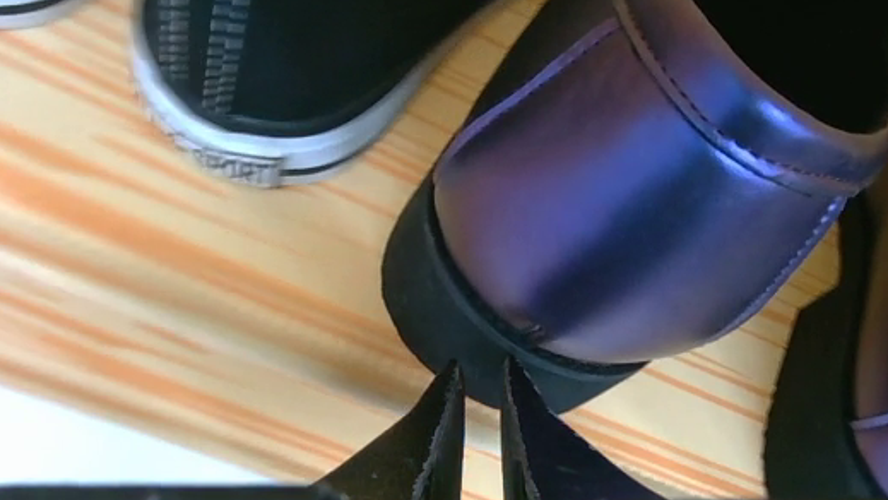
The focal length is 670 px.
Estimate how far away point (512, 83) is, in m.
0.13
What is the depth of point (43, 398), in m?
0.26
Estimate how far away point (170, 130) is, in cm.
15.3
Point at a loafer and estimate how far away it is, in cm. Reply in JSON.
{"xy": [683, 122], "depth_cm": 10.3}
